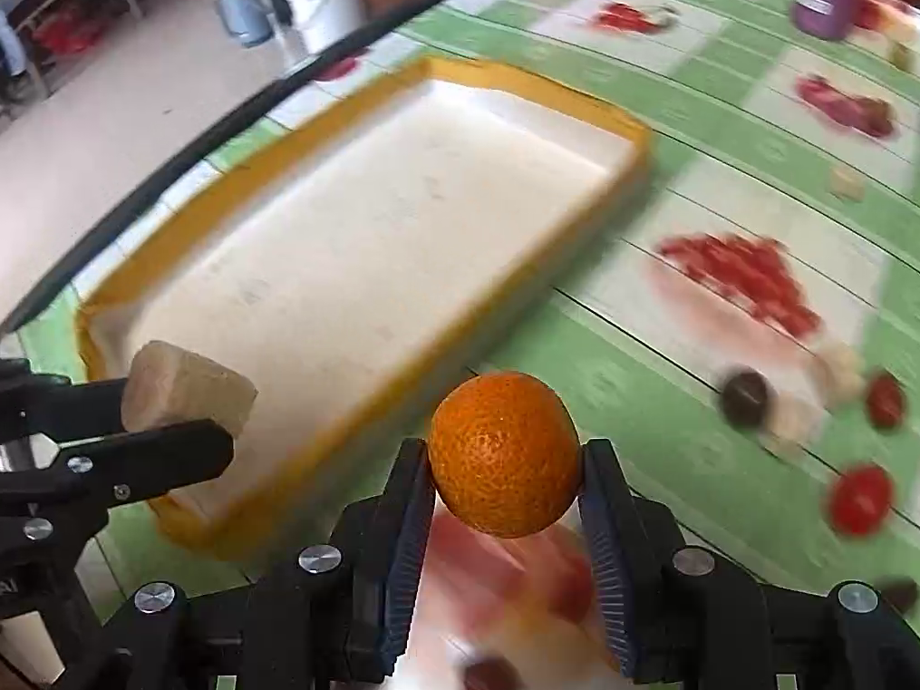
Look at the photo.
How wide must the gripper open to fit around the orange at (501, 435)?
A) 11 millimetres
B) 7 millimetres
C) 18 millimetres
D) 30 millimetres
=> D)
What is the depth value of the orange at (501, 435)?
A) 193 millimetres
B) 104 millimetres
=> B)
